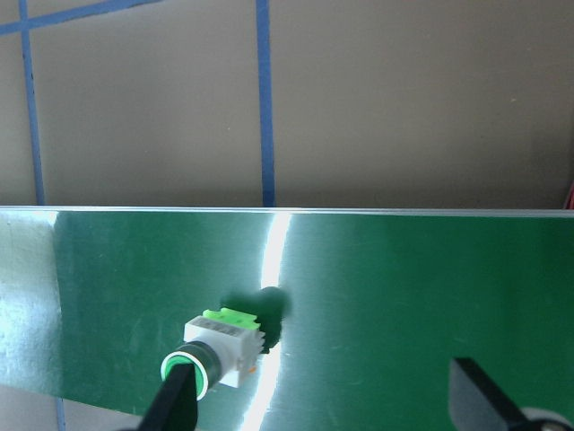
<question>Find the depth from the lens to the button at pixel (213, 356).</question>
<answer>239mm</answer>
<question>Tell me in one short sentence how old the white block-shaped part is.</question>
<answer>I can't tell its age from the photo.</answer>
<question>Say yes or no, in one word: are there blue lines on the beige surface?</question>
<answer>Yes</answer>
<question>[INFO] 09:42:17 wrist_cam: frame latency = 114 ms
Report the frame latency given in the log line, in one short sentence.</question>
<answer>The frame latency is 114 ms.</answer>
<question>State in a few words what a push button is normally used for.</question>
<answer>Switching something on or off</answer>
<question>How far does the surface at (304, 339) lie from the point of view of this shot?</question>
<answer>252mm</answer>
